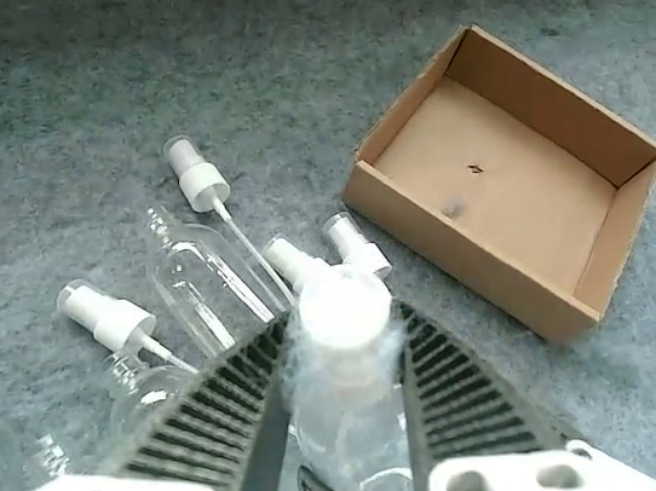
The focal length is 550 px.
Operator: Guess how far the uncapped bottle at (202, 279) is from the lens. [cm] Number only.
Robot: 27.9
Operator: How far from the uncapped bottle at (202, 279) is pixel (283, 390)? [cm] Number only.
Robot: 17.5
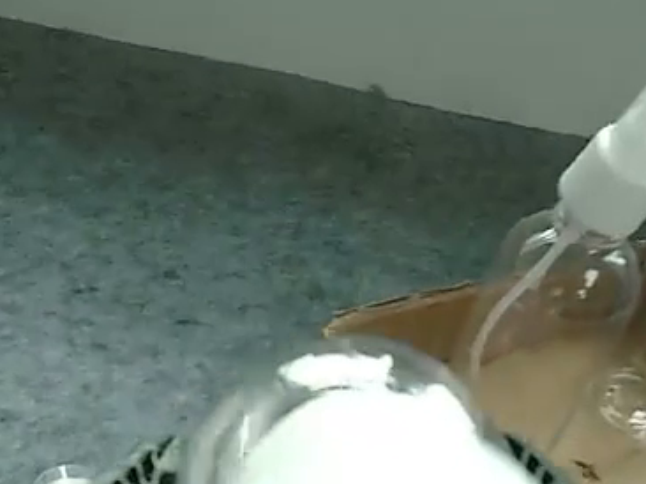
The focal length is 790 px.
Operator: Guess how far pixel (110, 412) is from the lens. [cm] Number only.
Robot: 26.9
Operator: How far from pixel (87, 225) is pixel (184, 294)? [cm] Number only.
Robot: 5.9
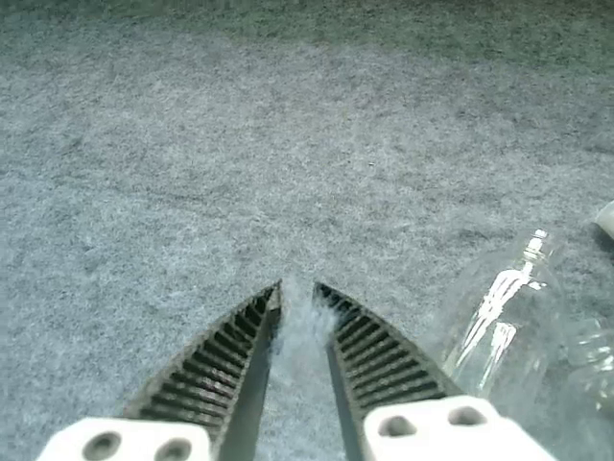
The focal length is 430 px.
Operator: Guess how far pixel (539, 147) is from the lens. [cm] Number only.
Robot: 23.1
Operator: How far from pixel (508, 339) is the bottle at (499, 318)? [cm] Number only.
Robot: 0.9
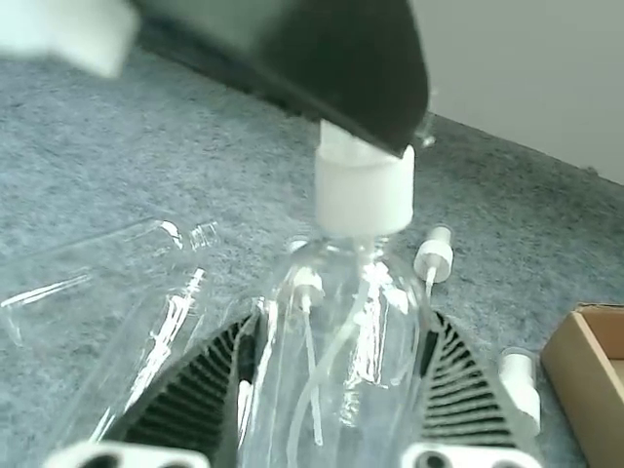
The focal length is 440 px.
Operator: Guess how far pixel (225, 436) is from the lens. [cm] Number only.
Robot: 8.3
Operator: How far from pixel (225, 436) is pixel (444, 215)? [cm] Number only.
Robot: 27.7
